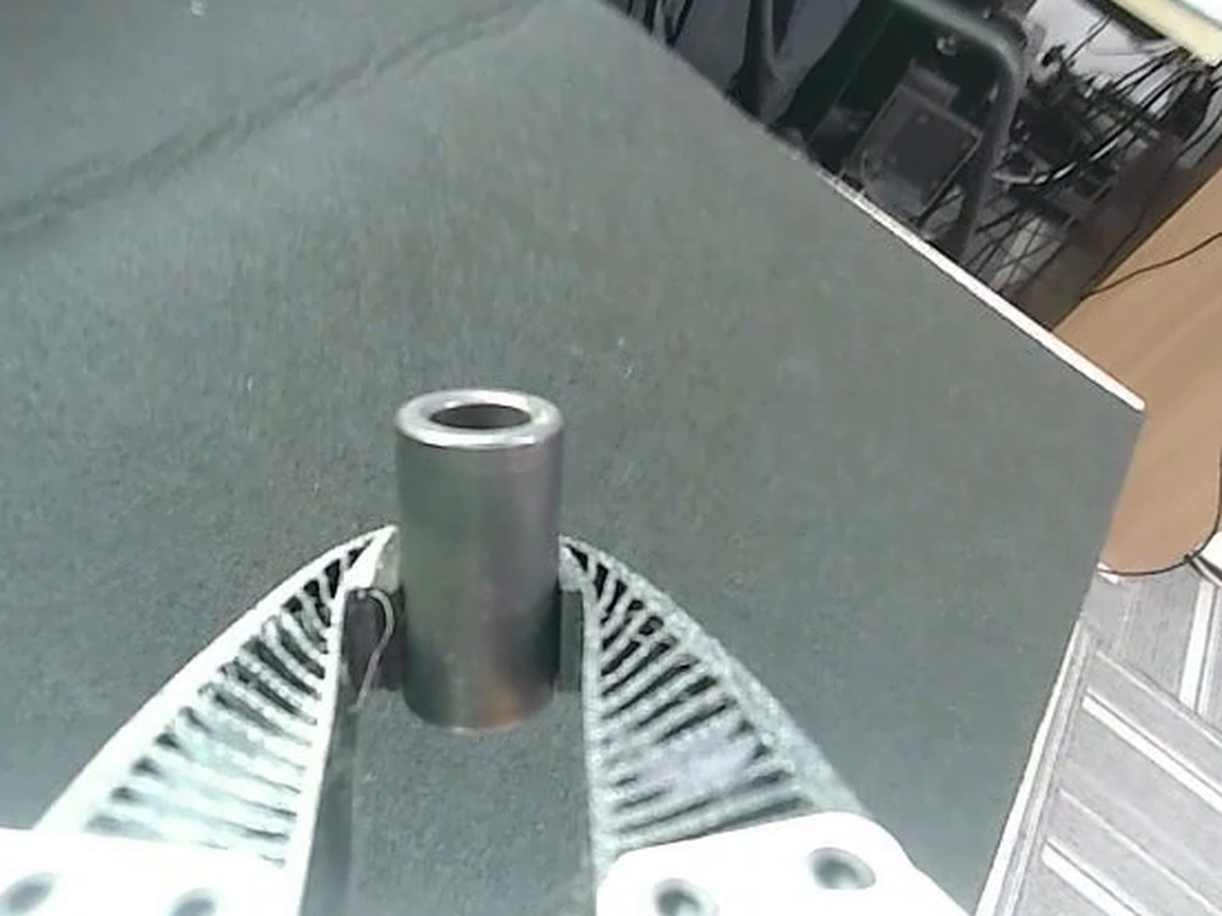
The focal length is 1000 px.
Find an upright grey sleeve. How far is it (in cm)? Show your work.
Location: (477, 475)
Edge pixels: (480, 389), (480, 728)
Apparent span = 728 − 389 = 339 px
Physical span ≈ 4.2 cm
Distance = focal length × physical span ÷ apparent span = 1000 × 4.2 ÷ 339 = 12.4 cm
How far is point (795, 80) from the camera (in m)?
0.68
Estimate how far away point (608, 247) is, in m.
0.37
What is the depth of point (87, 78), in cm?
33.1
